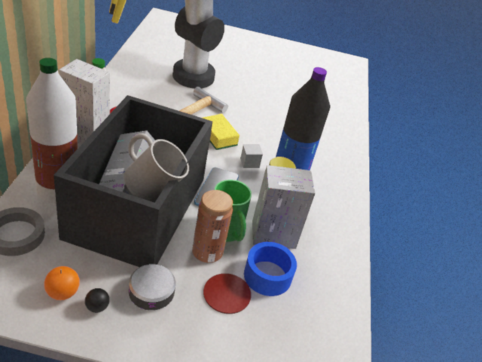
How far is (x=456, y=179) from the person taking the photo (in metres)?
2.740

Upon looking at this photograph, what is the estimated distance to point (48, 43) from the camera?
5.458ft

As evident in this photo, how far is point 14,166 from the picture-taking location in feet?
5.379

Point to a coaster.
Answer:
(227, 293)

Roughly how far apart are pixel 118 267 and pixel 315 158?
0.611 m

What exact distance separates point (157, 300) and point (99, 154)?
1.087 ft

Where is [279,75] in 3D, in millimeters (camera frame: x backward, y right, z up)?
(-1697, 121, 338)

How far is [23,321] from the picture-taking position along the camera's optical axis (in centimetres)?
90.7

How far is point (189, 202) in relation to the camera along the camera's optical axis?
117.1 cm

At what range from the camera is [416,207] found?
2516 mm

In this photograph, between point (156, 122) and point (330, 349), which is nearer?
point (330, 349)

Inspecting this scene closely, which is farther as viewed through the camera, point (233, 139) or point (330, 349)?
point (233, 139)

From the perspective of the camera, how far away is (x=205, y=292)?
1.010 m

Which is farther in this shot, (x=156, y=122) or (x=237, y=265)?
(x=156, y=122)

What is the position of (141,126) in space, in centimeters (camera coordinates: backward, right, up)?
(-119.4, -22.2, 12.3)

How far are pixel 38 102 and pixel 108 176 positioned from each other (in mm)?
199

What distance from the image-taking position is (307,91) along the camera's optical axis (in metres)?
1.113

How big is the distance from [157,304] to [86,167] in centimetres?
30.4
